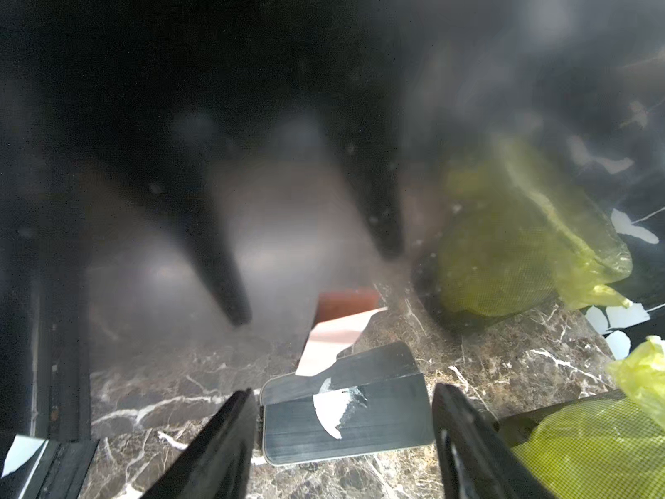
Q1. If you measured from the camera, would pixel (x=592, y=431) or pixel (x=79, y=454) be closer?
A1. pixel (x=79, y=454)

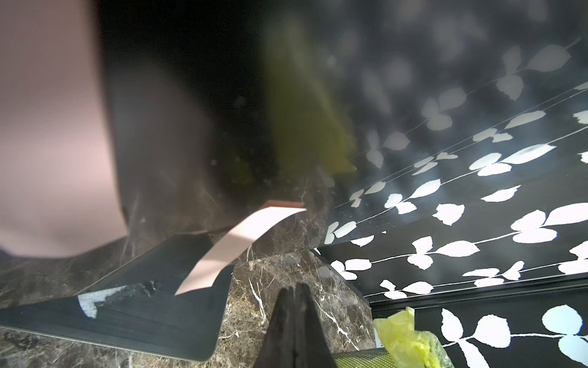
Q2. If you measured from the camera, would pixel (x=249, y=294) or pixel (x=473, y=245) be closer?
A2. pixel (x=249, y=294)

